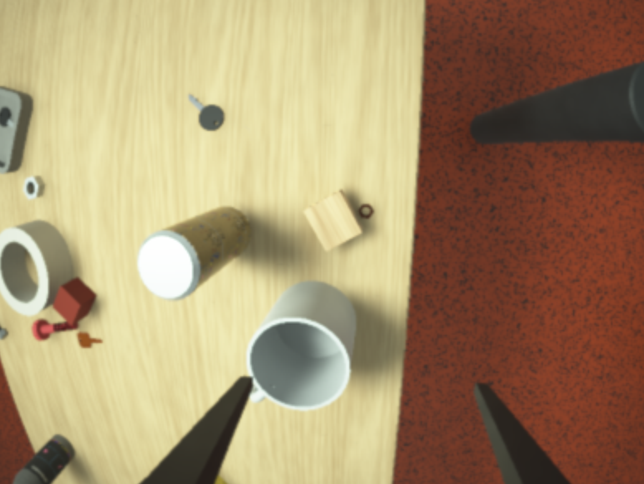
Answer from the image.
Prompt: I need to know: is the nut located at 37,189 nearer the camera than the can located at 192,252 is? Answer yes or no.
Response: No.

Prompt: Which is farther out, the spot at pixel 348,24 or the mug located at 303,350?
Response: The mug located at 303,350.

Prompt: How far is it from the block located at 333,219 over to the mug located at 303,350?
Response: 14.8 centimetres.

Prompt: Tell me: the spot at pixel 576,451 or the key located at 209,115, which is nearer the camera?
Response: The key located at 209,115.

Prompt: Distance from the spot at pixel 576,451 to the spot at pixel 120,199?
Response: 168.1 centimetres.

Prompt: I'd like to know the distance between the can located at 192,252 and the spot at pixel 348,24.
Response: 25.1 centimetres.

